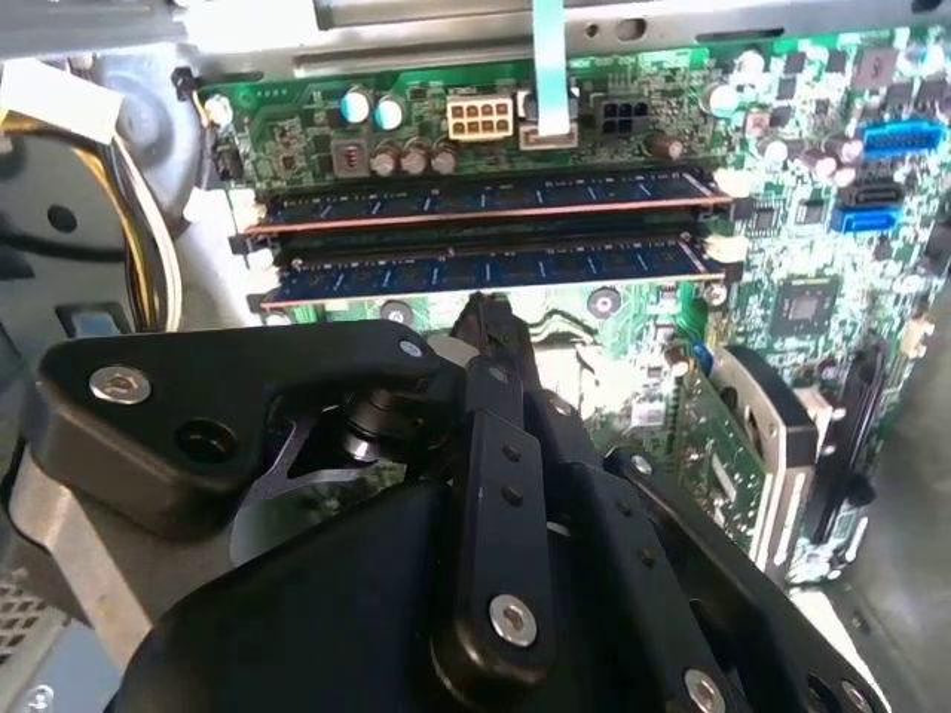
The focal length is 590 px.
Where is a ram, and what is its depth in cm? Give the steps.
Location: (491, 271)
Endpoints: (281, 282), (705, 256)
Size in pixels = sqrt((705 - 281)**2 + (282 - 256)**2) = 425 px
Real size ~ 13.1 cm
Depth = focal length * real size / size in pixels = 590 * 13.1 / 425 = 18.2 cm
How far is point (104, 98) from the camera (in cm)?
15.6
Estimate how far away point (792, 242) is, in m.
0.198
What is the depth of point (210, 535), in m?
0.068
